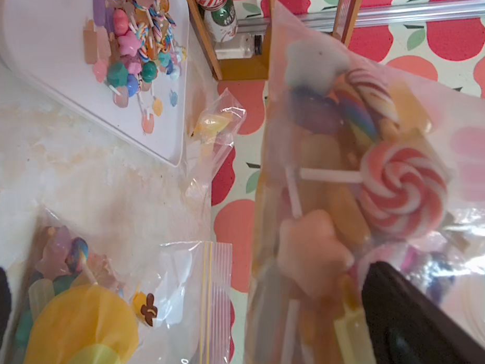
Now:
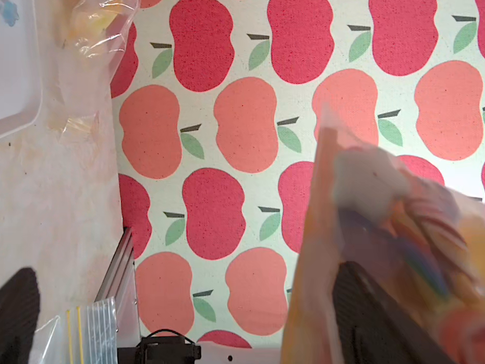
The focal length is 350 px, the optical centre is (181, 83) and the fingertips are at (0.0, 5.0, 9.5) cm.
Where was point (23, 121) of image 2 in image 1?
[171, 163]
